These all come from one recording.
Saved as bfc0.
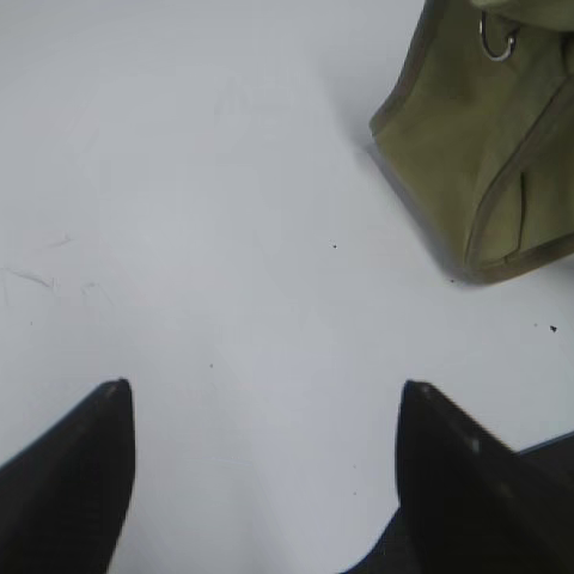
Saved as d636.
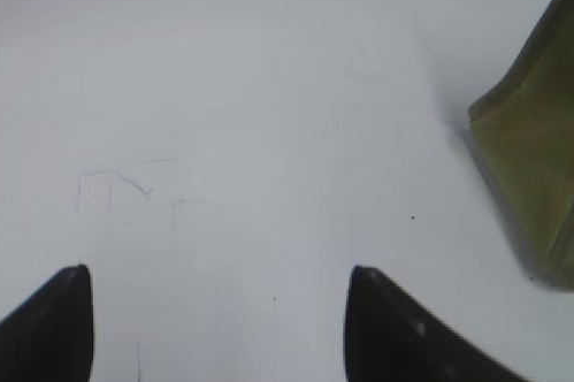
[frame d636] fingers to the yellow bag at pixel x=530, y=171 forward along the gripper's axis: 25.9 cm
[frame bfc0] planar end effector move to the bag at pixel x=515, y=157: right 14.1 cm and up 1.3 cm
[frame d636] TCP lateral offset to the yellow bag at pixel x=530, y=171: right 21.7 cm
